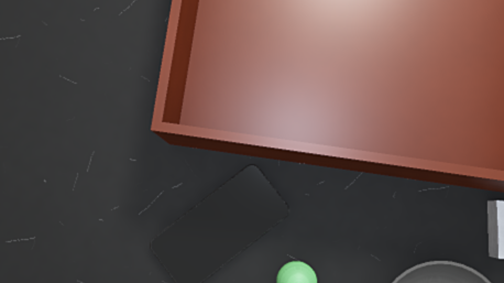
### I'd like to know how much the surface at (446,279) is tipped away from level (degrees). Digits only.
33

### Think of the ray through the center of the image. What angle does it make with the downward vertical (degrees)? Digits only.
7

